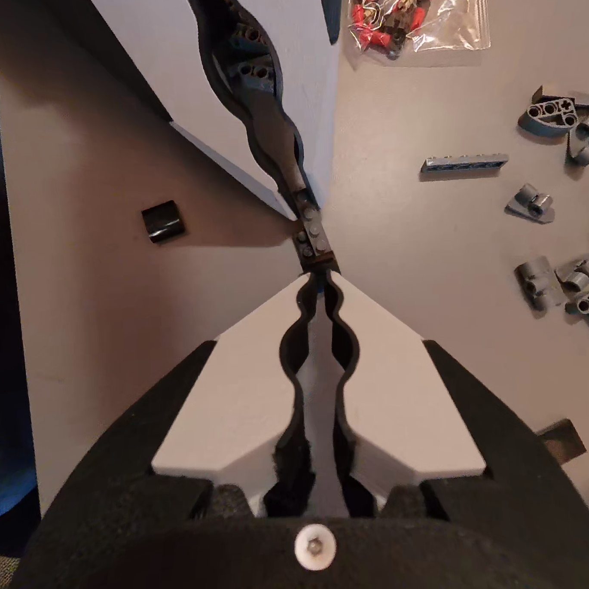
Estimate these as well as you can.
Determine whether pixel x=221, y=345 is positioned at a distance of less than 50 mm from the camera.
No.
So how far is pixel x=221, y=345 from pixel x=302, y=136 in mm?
87 mm.
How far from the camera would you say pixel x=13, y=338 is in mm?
182 mm.
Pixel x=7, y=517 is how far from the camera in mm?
266 mm.
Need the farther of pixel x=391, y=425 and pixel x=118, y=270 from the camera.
Pixel x=118, y=270.
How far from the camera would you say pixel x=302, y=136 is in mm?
135 mm.
